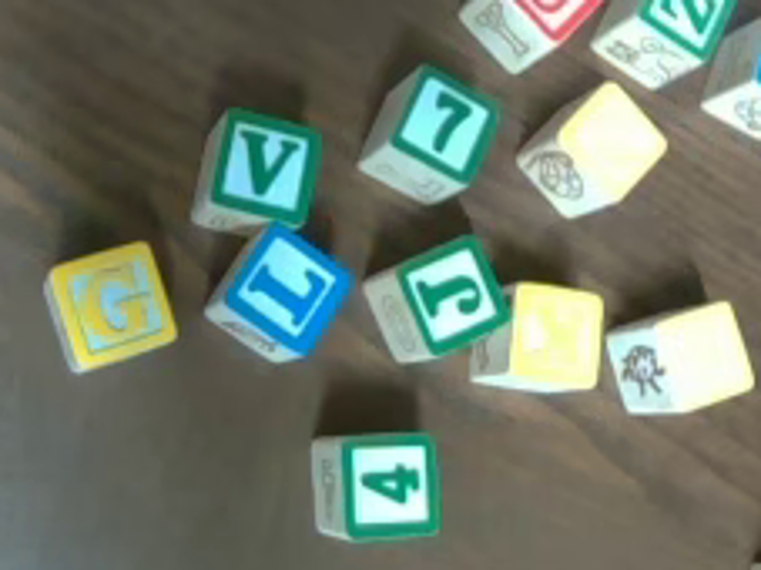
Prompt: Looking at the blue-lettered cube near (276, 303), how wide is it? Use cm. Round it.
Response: 3 centimeters.

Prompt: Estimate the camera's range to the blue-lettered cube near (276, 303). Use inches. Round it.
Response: 13 inches.

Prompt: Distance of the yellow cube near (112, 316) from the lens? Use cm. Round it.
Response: 31 centimeters.

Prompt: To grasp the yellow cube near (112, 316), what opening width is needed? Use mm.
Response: 32 millimeters.

